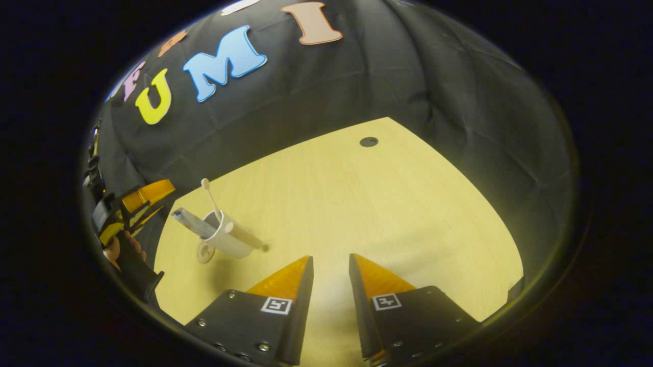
Find the distance between the toothpaste at (191, 223) and the camera. [inches] A rough figure will do.
8
Need depth of the tabletop at (357, 204) from the camera. [inches] A rough figure will do.
12
When you look at this picture and think about how far things are from the camera, which would you say is nearer, the white cup at (227, 239) or the small round coaster at (205, 252)?
white cup
Is pixel (449, 140) nearer than 40 inches to the camera or not?
yes
From where this photo was taken, how far away is pixel (367, 150)? [inches] A rough figure will do.
17
